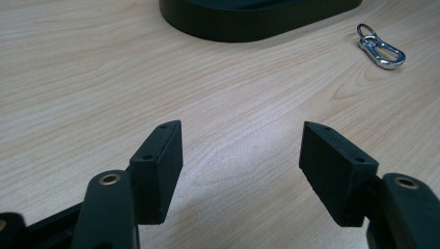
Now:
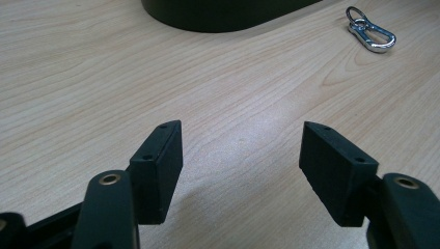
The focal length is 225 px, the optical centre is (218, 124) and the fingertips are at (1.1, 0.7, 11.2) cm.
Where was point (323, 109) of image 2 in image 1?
[334, 121]
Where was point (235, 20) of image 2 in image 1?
[250, 31]
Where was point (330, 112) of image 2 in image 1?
[341, 125]
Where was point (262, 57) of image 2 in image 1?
[275, 68]
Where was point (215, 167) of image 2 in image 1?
[230, 172]
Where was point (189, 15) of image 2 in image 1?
[206, 24]
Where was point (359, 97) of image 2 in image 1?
[369, 111]
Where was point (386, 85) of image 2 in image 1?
[395, 101]
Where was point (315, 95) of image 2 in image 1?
[326, 108]
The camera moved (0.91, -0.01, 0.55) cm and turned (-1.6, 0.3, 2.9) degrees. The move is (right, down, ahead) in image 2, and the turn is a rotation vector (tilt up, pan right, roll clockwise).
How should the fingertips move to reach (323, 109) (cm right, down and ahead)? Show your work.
Same point in image 1: (334, 121)
Lens distortion: small
With the camera's turn undone = (334, 121) rotated by (1.6, -0.3, -2.9) degrees = (332, 109)
Parallax in x = 332 - 323 = 9 px, too small to triangulate
Depth by eye ≈ 15.6 cm
Right of the camera = (x - centre x) * depth / focal length = (323 - 218) * 15.6 / 225 = 7.3 cm
Down from the camera = (y - centre y) * depth / focal length = (109 - 124) * 15.6 / 225 = -1.0 cm
From the fingertips = (right, down, depth) - fingertips = (7.3, -1.0, 15.6) - (1.1, 0.7, 11.2) = (6.2, -1.7, 4.4) cm
Between the fingers? no
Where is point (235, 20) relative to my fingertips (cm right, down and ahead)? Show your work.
Same point in image 1: (250, 31)
Lens distortion: small
With the camera's turn undone = (250, 31) rotated by (1.6, -0.3, -2.9) degrees = (244, 22)
Parallax in x = 244 - 235 = 9 px, too small to triangulate
Depth by eye ≈ 20.3 cm
Right of the camera = (x - centre x) * depth / focal length = (235 - 218) * 20.3 / 225 = 1.5 cm
Down from the camera = (y - centre y) * depth / focal length = (20 - 124) * 20.3 / 225 = -9.4 cm
From the fingertips = (right, down, depth) - fingertips = (1.5, -9.4, 20.3) - (1.1, 0.7, 11.2) = (0.4, -10.1, 9.1) cm
Between the fingers? no
